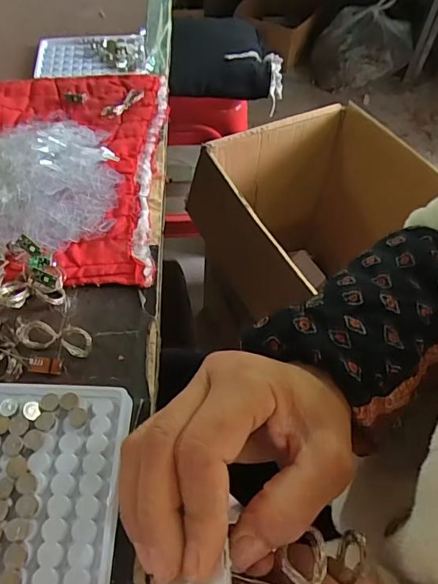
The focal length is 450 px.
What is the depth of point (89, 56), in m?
0.554
